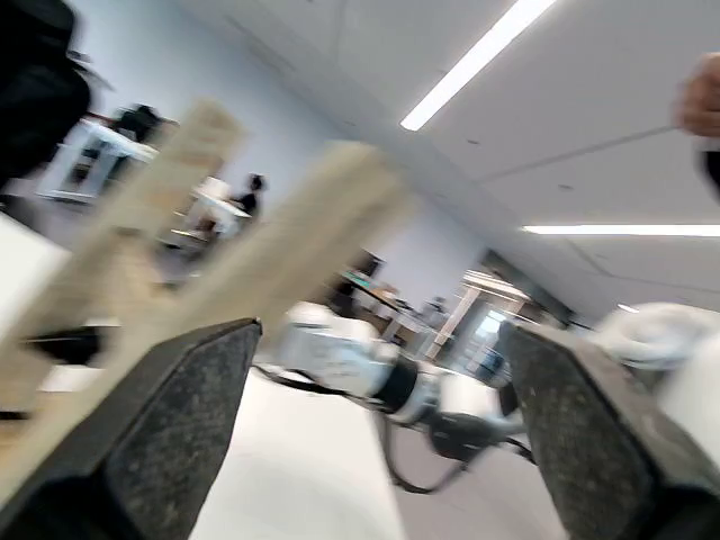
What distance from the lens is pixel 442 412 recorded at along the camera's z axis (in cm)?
32.3

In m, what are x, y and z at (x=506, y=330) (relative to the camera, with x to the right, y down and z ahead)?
(0.038, 0.010, 0.094)

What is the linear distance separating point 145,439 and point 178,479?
0.046 feet

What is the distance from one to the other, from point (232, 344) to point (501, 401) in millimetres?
305

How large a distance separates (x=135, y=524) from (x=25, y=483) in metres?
0.016

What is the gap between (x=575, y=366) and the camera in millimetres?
65

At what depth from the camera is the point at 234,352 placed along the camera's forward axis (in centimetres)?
8.2

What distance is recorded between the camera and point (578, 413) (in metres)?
0.063

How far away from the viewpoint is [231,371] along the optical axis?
0.081 meters

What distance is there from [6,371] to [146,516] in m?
0.246

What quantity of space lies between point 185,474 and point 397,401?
27.7cm

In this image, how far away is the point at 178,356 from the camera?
63 millimetres

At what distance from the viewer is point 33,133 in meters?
0.829

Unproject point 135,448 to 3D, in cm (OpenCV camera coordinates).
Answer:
(-3.5, 2.3, 5.1)

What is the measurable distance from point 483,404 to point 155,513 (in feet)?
1.024

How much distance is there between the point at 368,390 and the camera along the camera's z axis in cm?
31.8

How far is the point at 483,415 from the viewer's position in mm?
316

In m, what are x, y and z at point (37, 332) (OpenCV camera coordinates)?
(-0.206, 0.023, 0.210)
